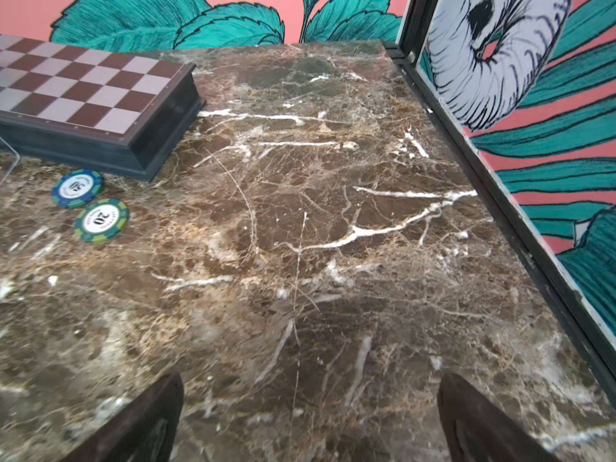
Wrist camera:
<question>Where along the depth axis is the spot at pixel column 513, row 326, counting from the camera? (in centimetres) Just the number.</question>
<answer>18.2</answer>
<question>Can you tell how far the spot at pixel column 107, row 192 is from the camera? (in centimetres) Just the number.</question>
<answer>23.3</answer>
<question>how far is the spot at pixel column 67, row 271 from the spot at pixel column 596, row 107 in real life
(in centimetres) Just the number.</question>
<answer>44.2</answer>
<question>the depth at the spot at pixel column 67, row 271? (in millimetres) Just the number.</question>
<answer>193</answer>
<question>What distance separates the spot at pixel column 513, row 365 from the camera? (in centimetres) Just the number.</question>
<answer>16.8</answer>
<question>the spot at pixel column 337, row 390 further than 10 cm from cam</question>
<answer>yes</answer>
